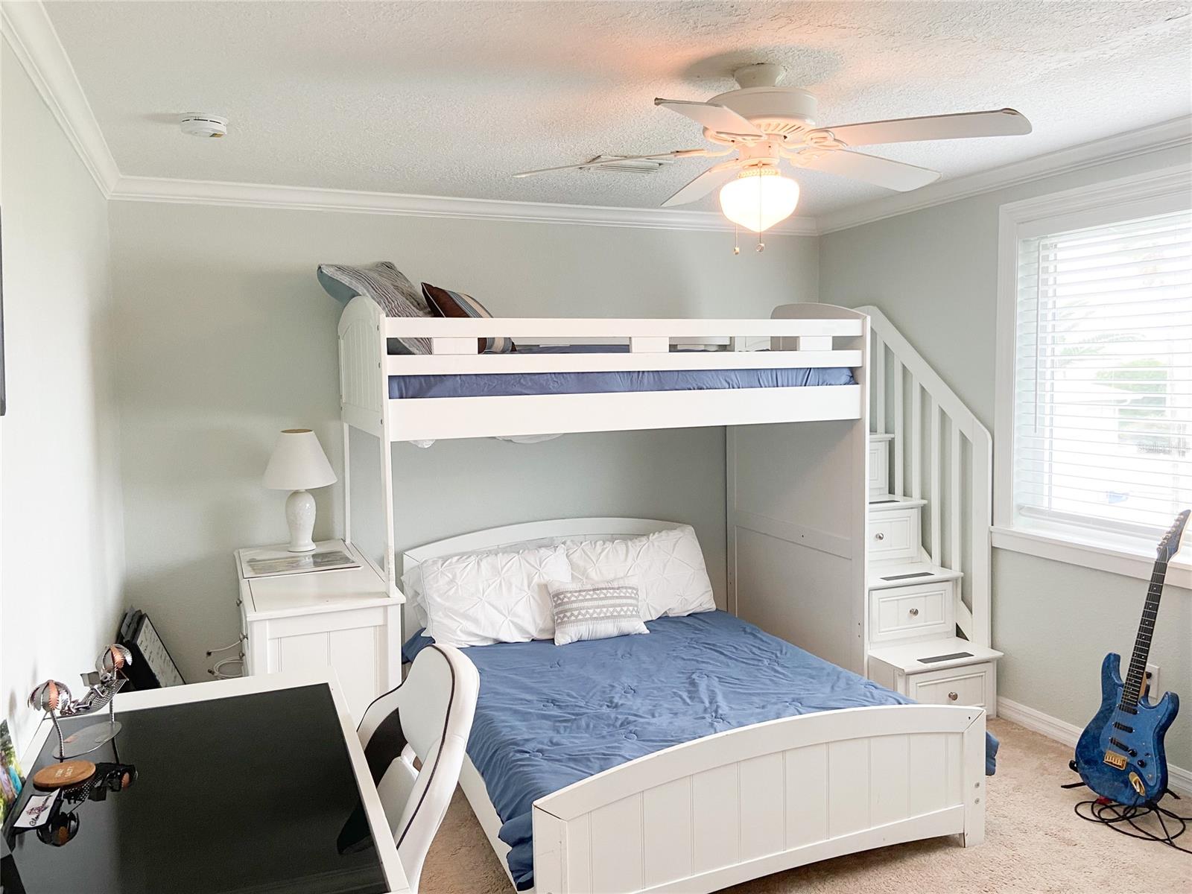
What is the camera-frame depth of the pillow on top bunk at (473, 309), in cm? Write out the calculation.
Edges: (424, 283), (509, 352)
True size parallel to the image plane ≈ 44.7 cm
Apparent size = √((509 − 424)² + (352 − 283)²) = 109 px
Focal length ≈ 900 px
Depth = focal length × true size / apparent size = 900 × 44.7 / 109 = 369.1 cm
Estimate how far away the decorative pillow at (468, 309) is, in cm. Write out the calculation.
Edges: (423, 283), (509, 352)
True size parallel to the image plane ≈ 44.9 cm
Apparent size = √((509 − 423)² + (352 − 283)²) = 110 px
Depth = focal length × true size / apparent size = 900 × 44.9 / 110 = 367.4 cm
